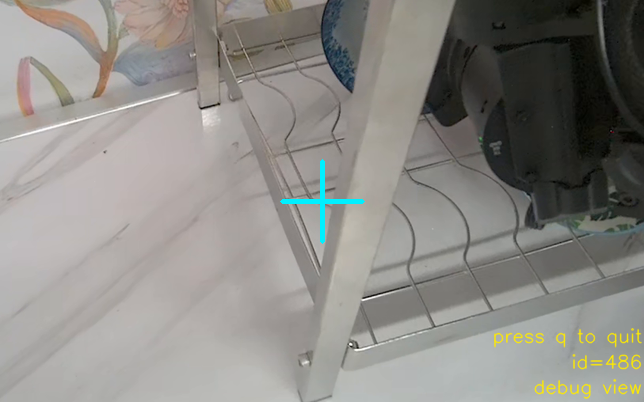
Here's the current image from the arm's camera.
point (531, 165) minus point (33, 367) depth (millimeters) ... -93
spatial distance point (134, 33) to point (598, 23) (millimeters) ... 405
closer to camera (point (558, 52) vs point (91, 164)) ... point (558, 52)
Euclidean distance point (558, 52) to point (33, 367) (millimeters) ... 340
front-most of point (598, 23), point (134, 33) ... point (598, 23)
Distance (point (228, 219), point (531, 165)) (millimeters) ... 242
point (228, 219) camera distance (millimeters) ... 420
